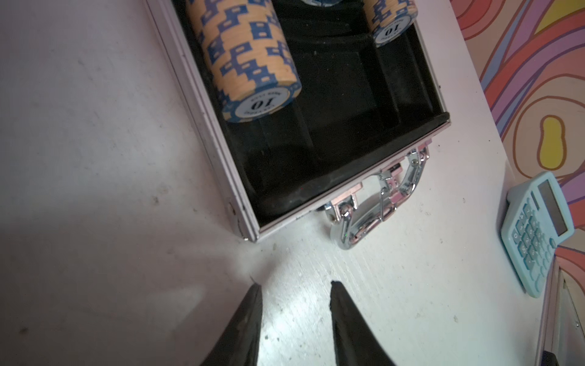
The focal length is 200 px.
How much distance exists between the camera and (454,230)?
0.738 ft

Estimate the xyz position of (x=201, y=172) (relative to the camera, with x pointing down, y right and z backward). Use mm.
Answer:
(-4, -46, -103)

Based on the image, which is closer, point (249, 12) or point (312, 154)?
point (249, 12)

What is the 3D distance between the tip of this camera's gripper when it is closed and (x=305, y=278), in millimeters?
31

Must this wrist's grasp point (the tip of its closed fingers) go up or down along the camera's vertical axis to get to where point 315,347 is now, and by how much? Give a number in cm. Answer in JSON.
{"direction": "down", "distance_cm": 4.2}

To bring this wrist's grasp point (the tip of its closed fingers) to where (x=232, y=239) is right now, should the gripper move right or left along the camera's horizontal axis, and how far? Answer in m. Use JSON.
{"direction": "left", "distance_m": 0.031}

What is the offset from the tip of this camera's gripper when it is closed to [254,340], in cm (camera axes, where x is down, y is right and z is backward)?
(0.9, -1.5, 1.4)

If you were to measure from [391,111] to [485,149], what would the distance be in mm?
253

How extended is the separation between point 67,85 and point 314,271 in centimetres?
14.5

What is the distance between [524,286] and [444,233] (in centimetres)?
21.1

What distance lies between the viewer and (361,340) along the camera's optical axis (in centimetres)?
6.2

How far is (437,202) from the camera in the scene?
0.217 meters

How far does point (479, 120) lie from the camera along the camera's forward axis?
1.044 feet

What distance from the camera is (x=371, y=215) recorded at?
5.85 inches

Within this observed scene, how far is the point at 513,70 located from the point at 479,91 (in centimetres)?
9.3

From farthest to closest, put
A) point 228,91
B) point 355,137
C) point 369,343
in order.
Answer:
point 355,137 → point 228,91 → point 369,343

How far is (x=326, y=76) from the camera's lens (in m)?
0.155

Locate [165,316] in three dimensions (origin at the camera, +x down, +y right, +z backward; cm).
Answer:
(5.4, -5.4, -8.7)

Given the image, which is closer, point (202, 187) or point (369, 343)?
point (369, 343)

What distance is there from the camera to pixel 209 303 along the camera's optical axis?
96 mm

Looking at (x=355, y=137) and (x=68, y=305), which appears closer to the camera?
(x=68, y=305)

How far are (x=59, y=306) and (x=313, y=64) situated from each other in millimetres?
174

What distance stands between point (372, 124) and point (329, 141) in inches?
2.01

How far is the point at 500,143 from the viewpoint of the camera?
35.2 centimetres

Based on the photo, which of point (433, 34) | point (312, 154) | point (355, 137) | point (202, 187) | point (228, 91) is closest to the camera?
point (228, 91)

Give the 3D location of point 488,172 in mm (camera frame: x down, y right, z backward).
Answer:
(-10, 291, -303)

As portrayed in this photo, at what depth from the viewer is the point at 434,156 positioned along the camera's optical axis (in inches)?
8.97
